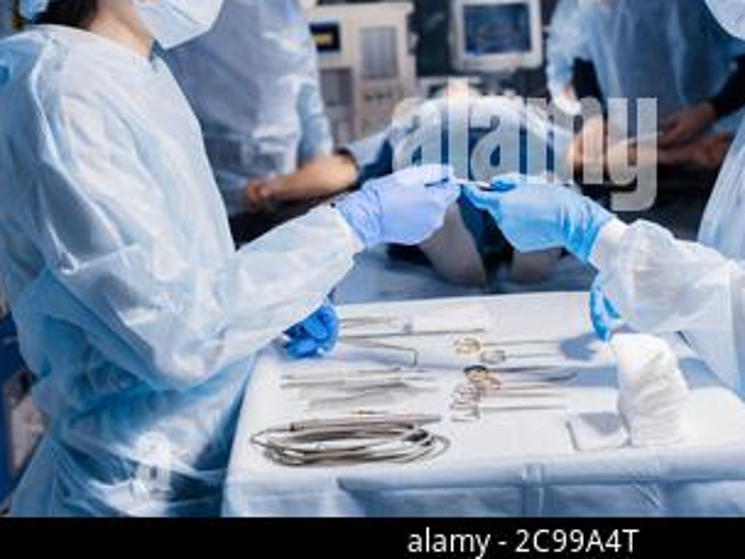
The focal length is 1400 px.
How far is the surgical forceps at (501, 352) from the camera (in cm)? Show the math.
Endpoints: (455, 351), (560, 355)
Real span ≈ 11.1 cm
Span in the image = sqrt((560 - 455)^2 + (355 - 351)^2) = 105 px
Distance from the camera = focal length * real span / span in the image = 1400 * 11.1 / 105 = 148.0 cm
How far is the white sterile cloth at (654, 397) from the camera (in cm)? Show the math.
Endpoints: (645, 333), (658, 445)
Real span ≈ 9.4 cm
Span in the image = sqrt((658 - 645)^2 + (445 - 333)^2) = 113 px
Distance from the camera = focal length * real span / span in the image = 1400 * 9.4 / 113 = 116.5 cm
